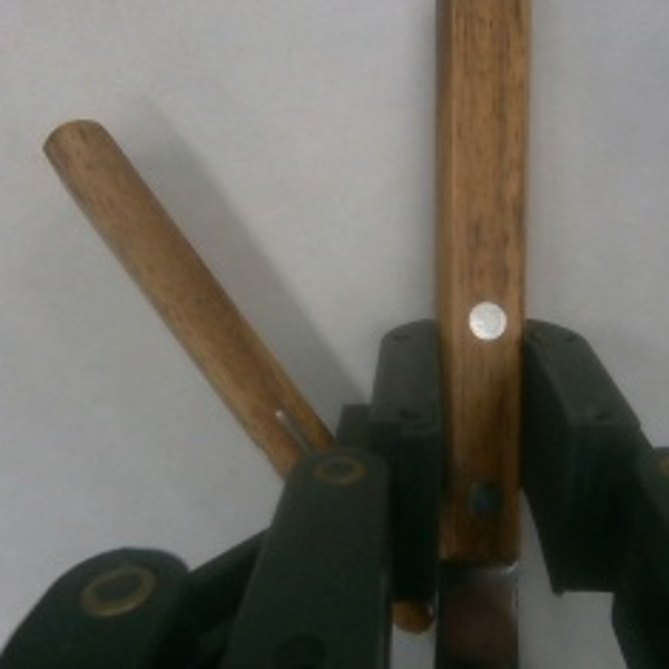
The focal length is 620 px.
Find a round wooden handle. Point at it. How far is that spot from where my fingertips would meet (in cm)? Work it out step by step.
Where the fingertips would meet: pixel (472, 363), depth ≈ 11.2 cm
Round wooden handle: pixel (175, 303), depth ≈ 9.9 cm
Forward = object depth − fingertip depth = 9.9 − 11.2 = -1.3 cm
Right of the fingertips ≈ -4.9 cm
Down from the fingertips ≈ -1.0 cm
Total distance = √(forward² + right² + down²) = √((-1.3)² + (-4.9)² + (-1.0)²) = 5.2 cm
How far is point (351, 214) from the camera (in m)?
0.12
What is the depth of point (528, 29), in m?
0.09
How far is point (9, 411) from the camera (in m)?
0.12
